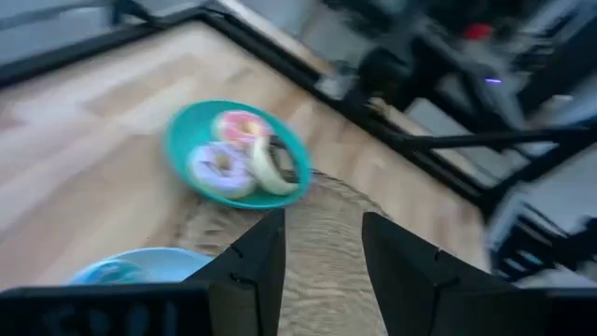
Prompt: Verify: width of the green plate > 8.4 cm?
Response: yes

